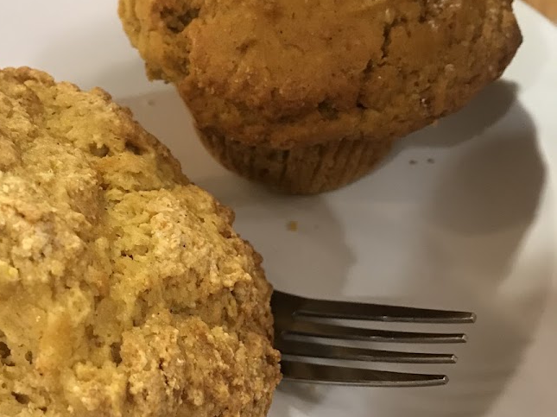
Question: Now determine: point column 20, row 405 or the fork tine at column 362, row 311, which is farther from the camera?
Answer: The fork tine at column 362, row 311 is the farther one.

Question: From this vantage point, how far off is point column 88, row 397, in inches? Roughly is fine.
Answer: It's roughly 8 in from the lens.

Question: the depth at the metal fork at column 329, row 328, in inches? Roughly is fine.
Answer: The camera is 11 in from the metal fork at column 329, row 328.

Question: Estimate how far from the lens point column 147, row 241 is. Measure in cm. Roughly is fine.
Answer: Roughly 24 cm from the viewpoint.

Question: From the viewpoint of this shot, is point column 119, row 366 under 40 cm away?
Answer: yes

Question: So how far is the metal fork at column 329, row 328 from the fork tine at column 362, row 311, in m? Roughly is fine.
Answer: That's roughly 0.01 m.

